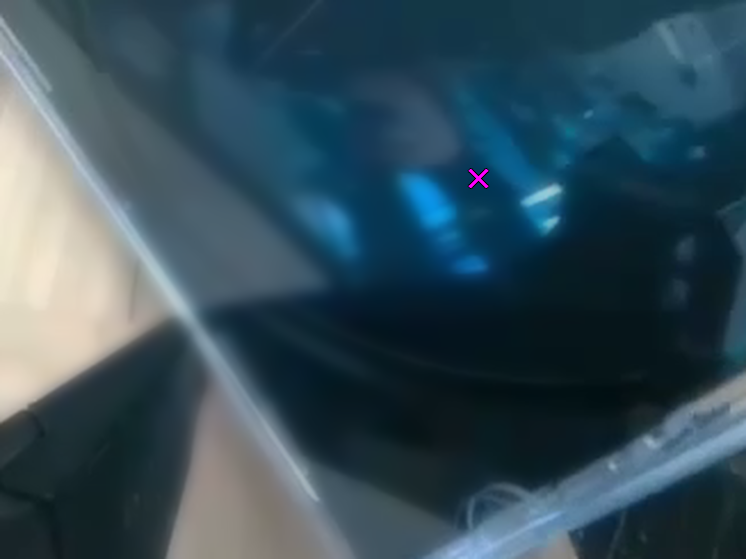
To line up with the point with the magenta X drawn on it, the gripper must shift right.
